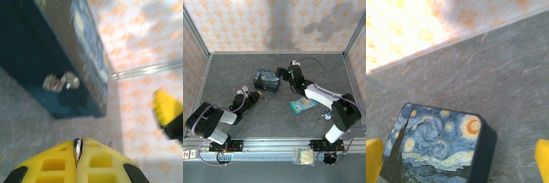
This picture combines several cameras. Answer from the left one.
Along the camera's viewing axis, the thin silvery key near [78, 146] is 7.9 cm out.
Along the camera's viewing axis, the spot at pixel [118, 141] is 62.5 cm out.
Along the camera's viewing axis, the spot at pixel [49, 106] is 19.5 cm out.
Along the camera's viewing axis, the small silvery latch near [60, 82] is 14.9 cm out.
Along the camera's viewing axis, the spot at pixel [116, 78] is 85.4 cm out.
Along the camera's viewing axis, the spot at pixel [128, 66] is 85.4 cm out.
